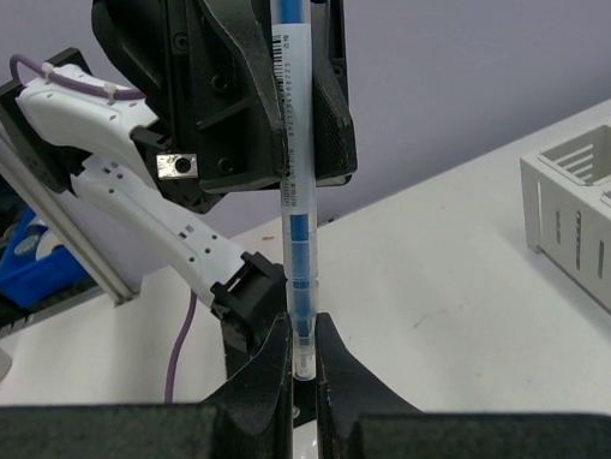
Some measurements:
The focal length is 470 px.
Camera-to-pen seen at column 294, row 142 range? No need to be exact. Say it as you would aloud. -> eleven centimetres
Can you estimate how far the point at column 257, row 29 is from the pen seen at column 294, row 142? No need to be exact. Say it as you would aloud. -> five centimetres
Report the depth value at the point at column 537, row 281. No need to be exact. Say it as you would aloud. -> fifty-three centimetres
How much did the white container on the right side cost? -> I can't tell its price from this photo.
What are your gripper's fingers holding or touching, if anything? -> The lower end of a pen.
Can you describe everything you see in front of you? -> A white and black robot arm reaches in from the left, and its black gripper holds an upright blue and clear pen with a barcode label. The pen's lower end is between dark fingers at the bottom of the view. Behind them is a white tabletop with a white slatted container on the right, and a blue bin sits off to the left.
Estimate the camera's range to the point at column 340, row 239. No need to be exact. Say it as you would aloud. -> seventy-two centimetres
